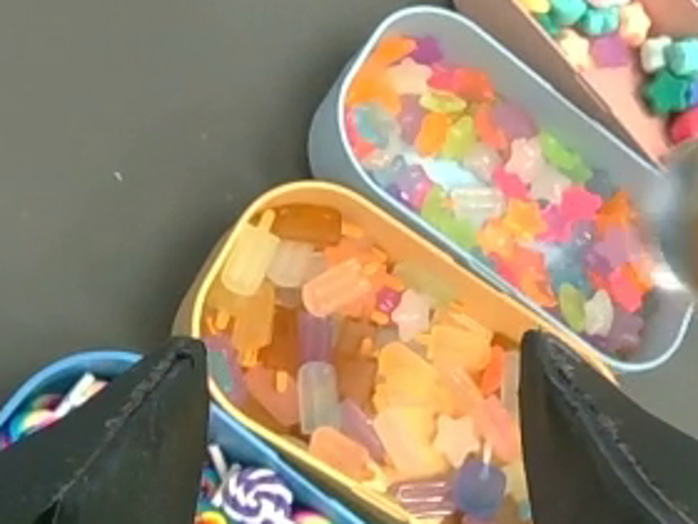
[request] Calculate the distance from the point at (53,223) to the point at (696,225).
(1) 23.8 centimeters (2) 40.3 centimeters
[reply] 1
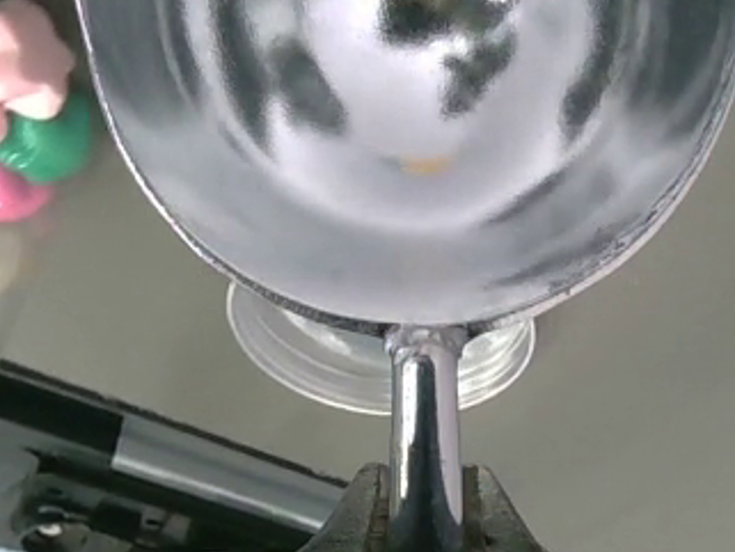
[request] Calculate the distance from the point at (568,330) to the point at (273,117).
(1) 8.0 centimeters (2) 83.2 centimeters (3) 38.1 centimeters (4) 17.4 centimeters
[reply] 4
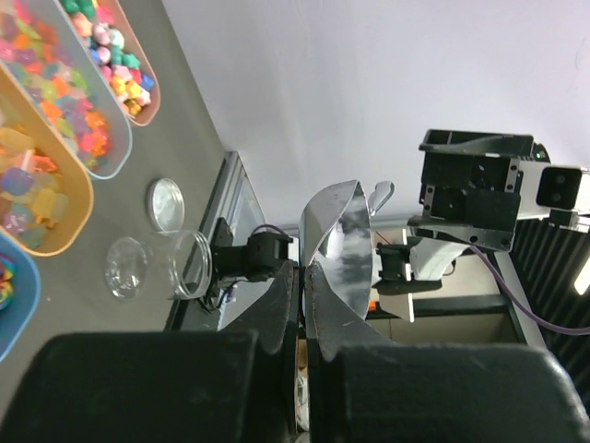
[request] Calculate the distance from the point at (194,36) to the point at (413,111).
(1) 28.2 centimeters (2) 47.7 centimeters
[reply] 2
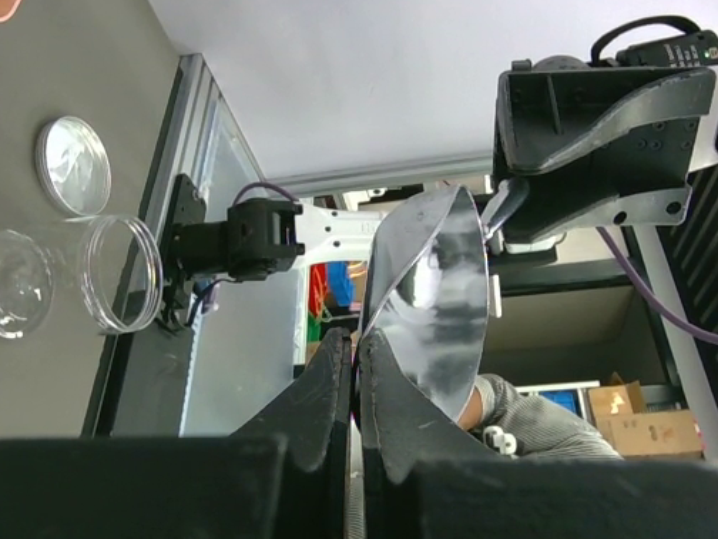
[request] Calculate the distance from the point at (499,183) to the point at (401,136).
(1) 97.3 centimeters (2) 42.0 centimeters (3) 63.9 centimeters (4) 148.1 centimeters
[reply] 3
